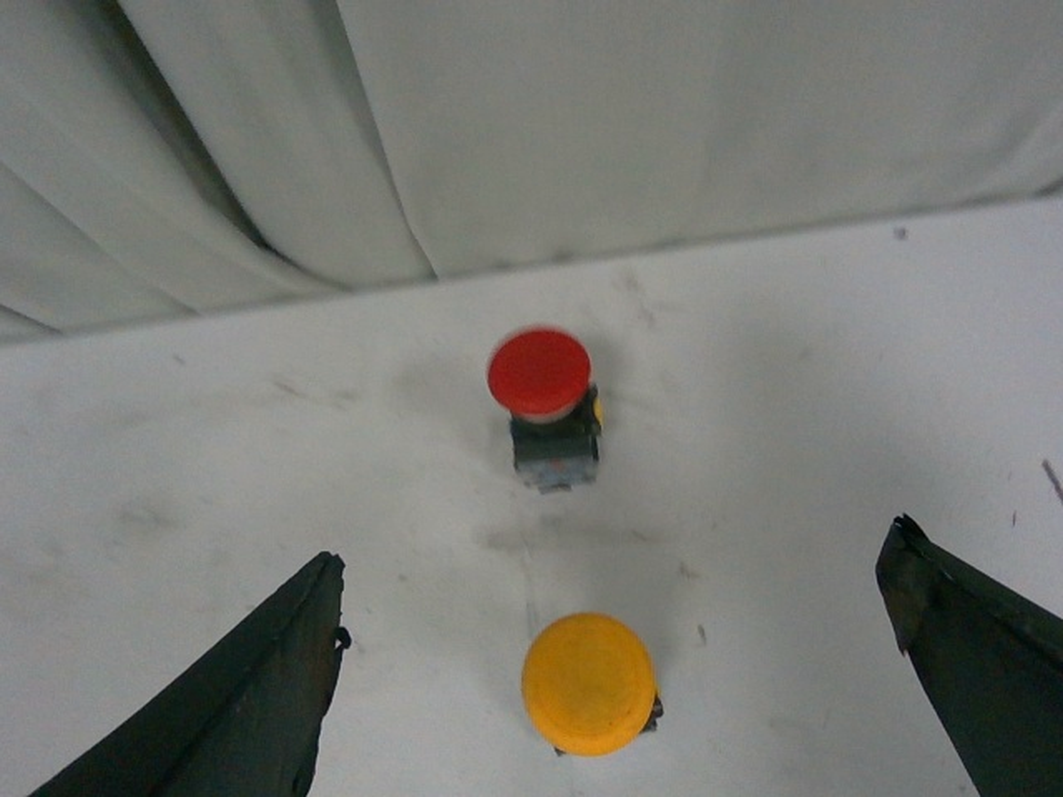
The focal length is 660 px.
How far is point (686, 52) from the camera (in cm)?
23.9
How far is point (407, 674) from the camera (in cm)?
26.5
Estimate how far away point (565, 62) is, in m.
0.238
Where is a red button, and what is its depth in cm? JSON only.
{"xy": [543, 404], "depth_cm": 23.5}
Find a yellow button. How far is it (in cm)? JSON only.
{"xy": [590, 681], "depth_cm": 18.4}
